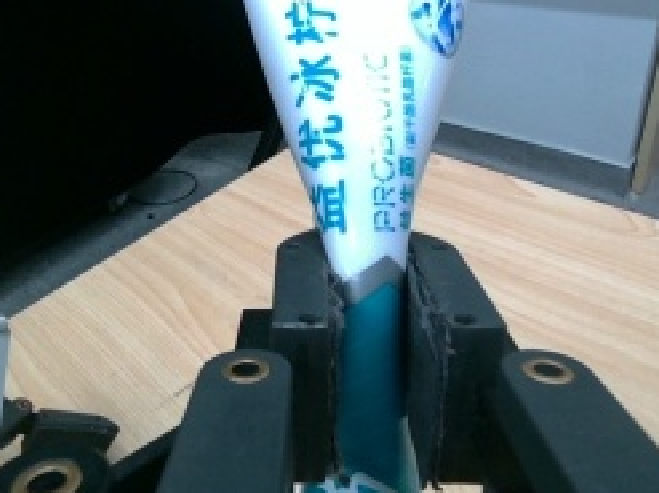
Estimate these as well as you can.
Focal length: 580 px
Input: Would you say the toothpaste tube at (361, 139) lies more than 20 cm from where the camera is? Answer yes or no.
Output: no
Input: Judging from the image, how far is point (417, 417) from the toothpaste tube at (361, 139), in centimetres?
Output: 4.3 cm
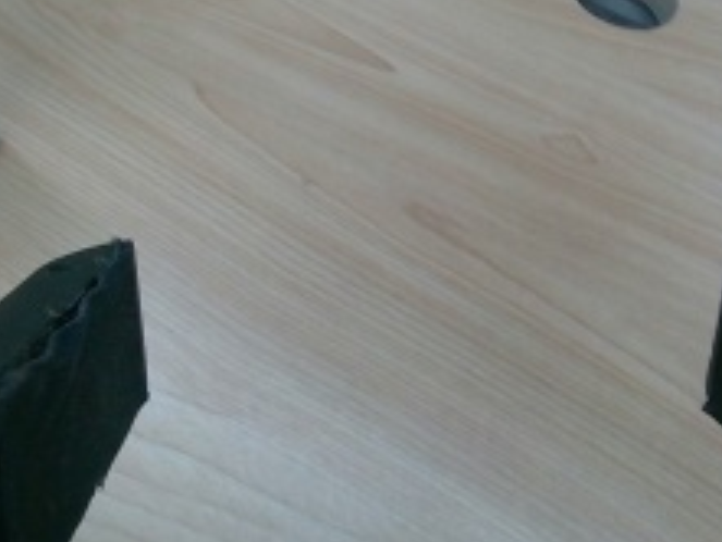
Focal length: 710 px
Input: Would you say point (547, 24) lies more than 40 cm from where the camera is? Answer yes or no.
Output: no
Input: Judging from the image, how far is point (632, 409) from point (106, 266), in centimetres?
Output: 17.7 cm
